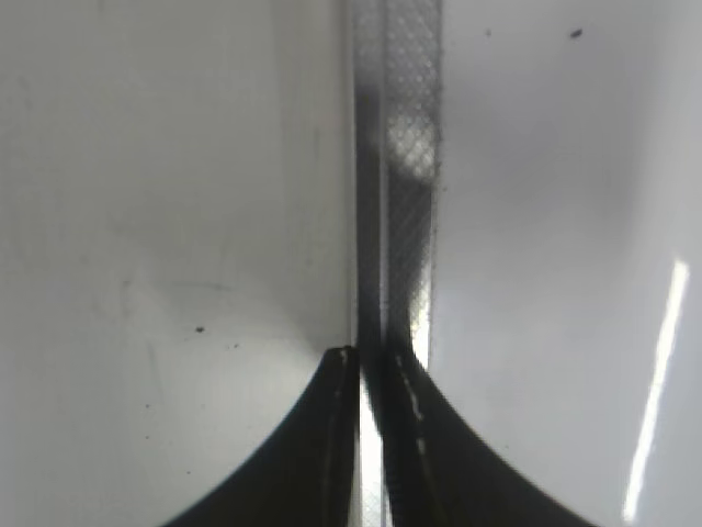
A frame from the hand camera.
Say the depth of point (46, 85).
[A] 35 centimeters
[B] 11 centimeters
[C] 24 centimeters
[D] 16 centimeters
B
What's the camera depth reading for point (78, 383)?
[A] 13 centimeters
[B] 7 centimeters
A
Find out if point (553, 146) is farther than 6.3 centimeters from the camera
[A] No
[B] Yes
B
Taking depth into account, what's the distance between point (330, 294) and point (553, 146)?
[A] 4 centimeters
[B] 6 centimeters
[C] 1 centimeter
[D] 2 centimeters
B
